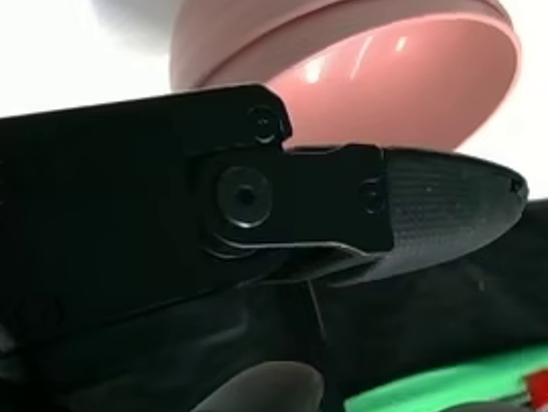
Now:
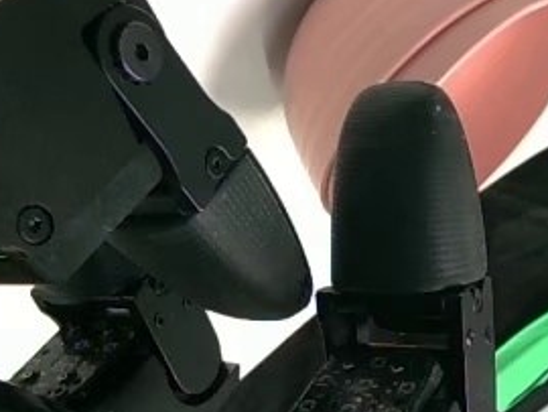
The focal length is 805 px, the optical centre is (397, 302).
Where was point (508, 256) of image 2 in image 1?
[427, 303]
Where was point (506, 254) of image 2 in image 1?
[426, 301]
